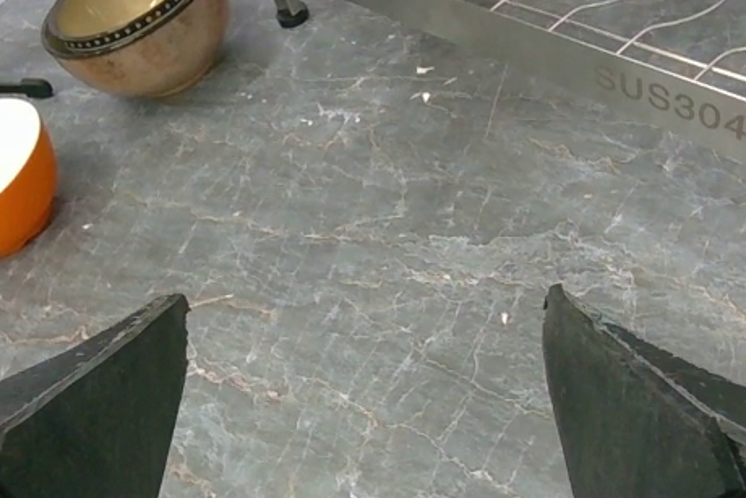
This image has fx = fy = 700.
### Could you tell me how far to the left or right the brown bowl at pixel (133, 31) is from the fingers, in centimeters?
left by 14.4

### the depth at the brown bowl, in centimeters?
42.7

